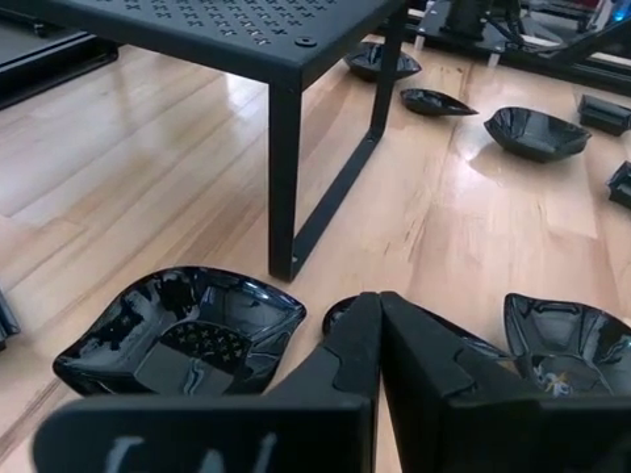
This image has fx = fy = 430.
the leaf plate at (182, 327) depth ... 21.0 centimetres
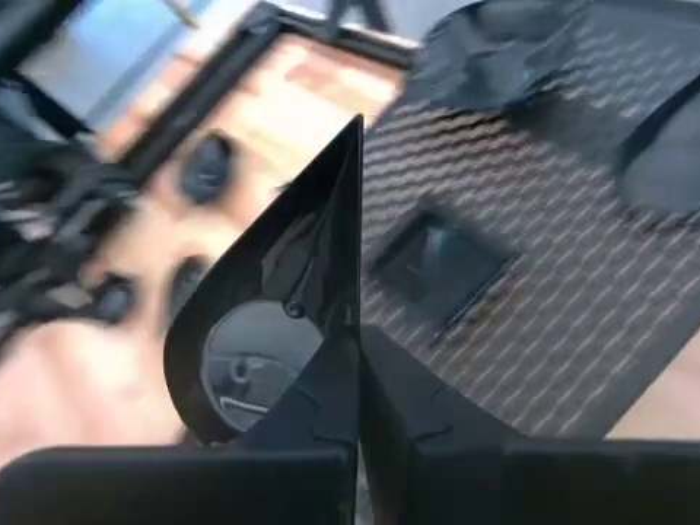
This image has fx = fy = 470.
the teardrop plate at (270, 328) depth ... 12.5 centimetres
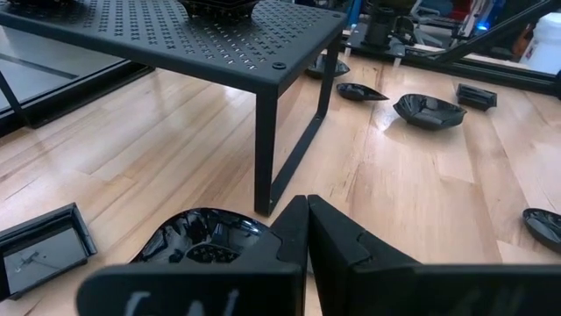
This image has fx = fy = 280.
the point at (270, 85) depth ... 17.3 centimetres
